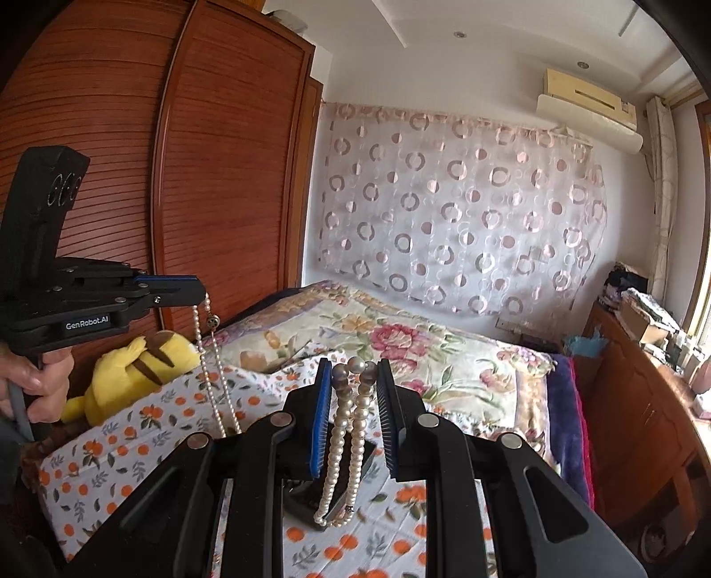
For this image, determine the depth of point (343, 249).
About 2.31m
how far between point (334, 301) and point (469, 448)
About 1.35m
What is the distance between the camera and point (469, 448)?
About 0.06m
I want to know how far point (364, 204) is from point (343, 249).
About 0.43m
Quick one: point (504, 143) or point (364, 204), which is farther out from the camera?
Point (364, 204)
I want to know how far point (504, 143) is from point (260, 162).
About 1.63m
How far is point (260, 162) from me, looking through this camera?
About 1.05m
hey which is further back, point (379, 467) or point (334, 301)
Point (334, 301)
